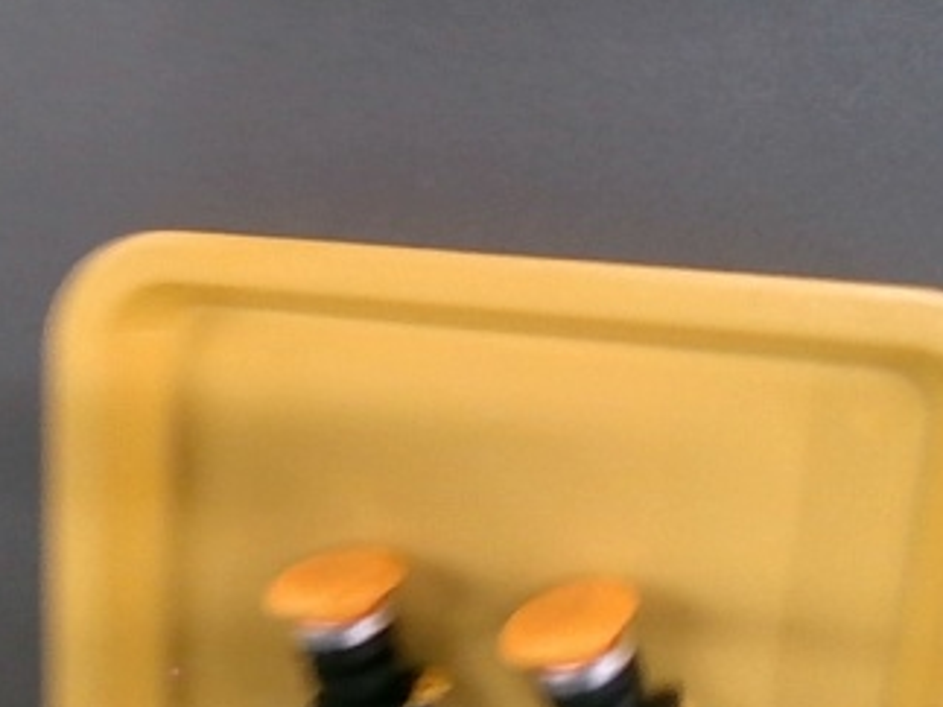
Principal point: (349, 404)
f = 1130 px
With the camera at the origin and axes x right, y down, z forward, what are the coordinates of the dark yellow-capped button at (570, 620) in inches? [2.4, 2.4, 12.3]
